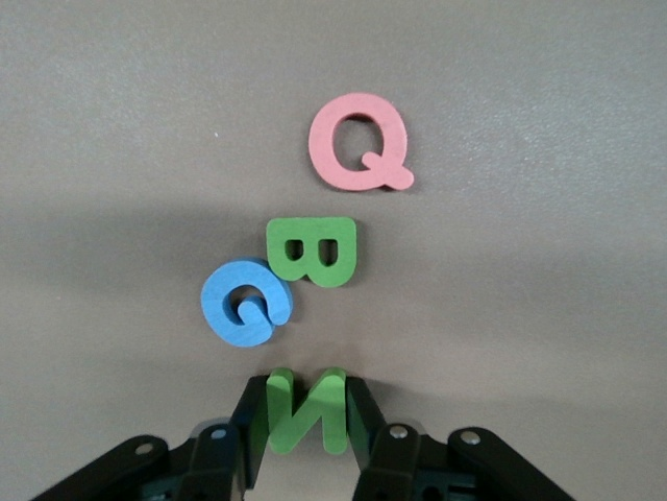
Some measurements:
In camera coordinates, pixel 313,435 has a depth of 0.157 metres.
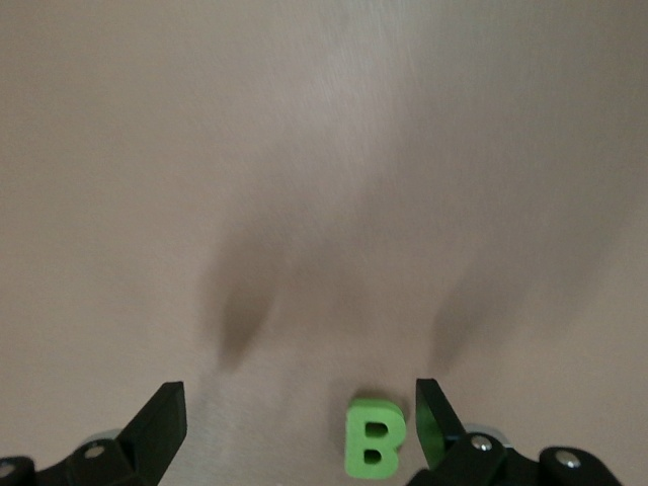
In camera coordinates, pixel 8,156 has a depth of 0.174 metres.
